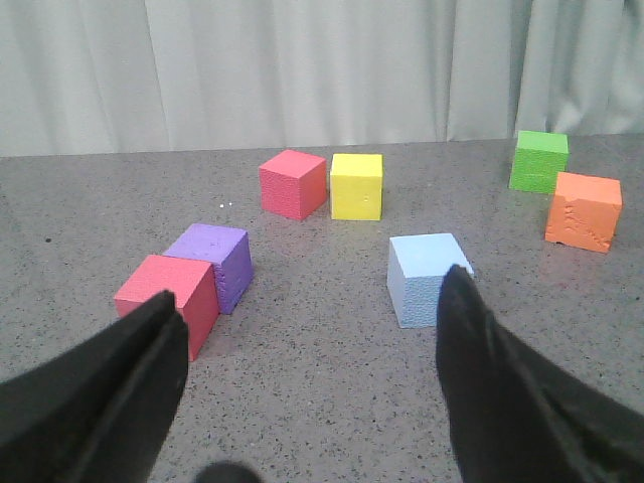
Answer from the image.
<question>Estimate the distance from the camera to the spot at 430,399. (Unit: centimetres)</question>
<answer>37.9</answer>
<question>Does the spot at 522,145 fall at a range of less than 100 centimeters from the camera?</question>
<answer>yes</answer>
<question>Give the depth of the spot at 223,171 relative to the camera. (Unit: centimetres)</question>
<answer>72.7</answer>
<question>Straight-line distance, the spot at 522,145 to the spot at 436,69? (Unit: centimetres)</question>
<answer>19.1</answer>
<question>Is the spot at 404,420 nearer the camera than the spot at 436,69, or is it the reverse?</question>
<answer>spot at 404,420</answer>
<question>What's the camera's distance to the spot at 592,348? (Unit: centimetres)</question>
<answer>41.8</answer>
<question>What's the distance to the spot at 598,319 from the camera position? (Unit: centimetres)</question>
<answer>44.7</answer>
